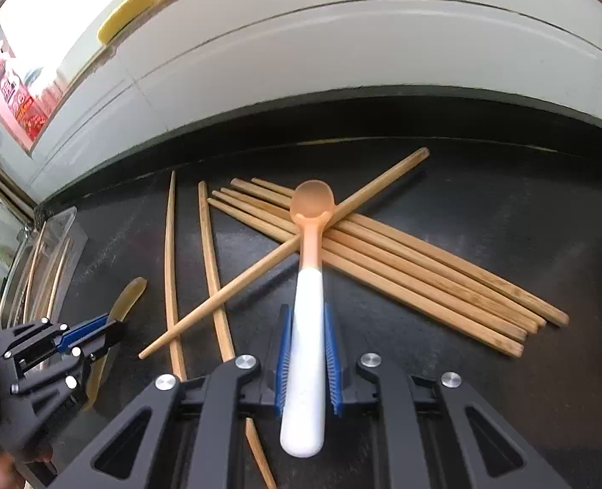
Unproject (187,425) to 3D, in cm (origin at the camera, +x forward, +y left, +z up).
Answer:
(6.0, 3.6, -5.6)

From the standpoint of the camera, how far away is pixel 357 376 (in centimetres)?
7.5

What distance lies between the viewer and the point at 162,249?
20.8cm

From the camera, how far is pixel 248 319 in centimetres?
15.0

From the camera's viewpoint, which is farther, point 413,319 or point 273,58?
point 273,58

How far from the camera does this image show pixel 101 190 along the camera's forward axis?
34.9 centimetres

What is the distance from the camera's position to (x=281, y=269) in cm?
16.1

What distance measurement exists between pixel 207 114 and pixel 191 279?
16.8 cm

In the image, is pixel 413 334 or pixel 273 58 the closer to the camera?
pixel 413 334

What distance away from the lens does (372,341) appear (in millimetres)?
124

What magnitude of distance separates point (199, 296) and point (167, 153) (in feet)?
0.639

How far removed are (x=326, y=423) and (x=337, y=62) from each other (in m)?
0.241

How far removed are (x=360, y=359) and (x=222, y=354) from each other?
0.288 ft

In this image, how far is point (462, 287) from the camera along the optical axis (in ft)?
0.392

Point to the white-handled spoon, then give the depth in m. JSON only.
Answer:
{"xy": [306, 330], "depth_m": 0.106}

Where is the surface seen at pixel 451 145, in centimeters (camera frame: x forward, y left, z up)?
(17.9, -12.4, 8.4)

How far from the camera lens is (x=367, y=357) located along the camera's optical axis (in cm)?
8.0

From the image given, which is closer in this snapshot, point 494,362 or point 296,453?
point 296,453
